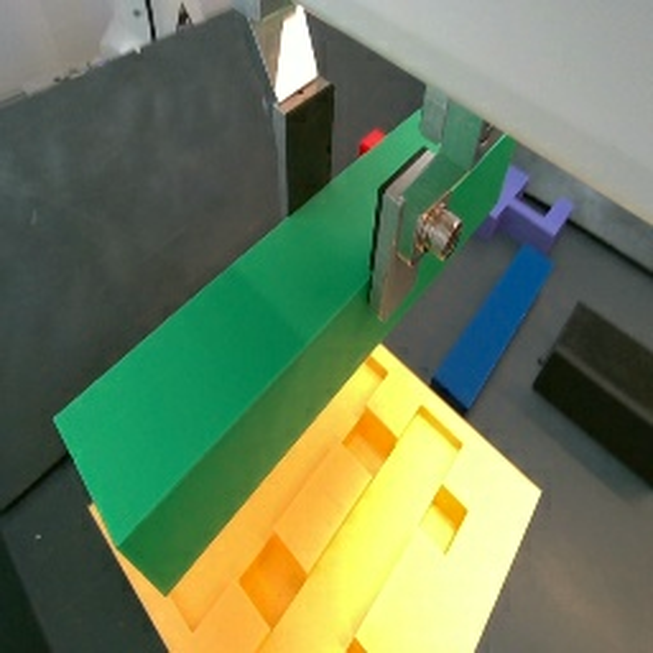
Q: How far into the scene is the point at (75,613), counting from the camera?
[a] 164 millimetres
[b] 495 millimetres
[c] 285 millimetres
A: [c]
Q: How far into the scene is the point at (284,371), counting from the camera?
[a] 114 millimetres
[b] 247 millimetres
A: [a]
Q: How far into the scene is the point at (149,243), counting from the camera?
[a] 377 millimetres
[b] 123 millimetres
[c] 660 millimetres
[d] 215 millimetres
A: [a]
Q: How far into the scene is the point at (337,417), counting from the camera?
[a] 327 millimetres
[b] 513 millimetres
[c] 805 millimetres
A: [a]
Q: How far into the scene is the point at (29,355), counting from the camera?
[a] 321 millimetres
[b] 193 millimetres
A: [a]
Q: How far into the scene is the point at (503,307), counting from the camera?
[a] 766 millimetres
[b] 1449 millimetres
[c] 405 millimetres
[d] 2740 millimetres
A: [c]
